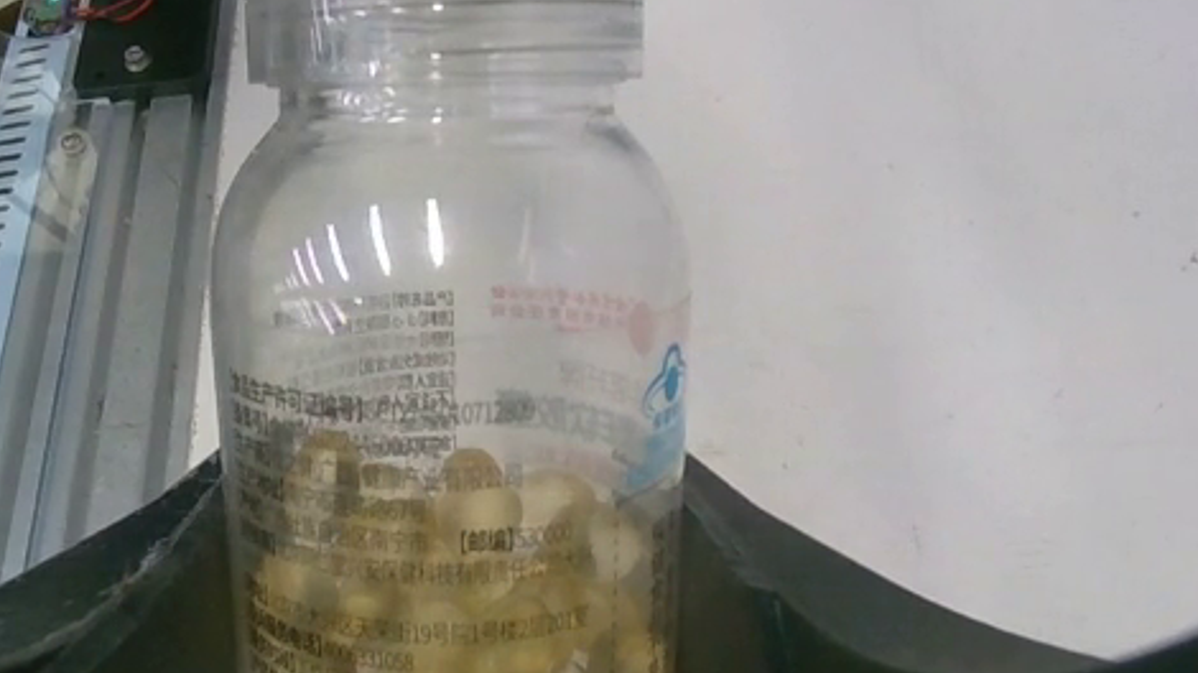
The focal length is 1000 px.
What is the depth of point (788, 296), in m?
0.406
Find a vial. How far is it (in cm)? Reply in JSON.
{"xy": [449, 353], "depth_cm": 8.8}
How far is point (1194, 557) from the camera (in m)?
0.338
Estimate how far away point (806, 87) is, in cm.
46.4
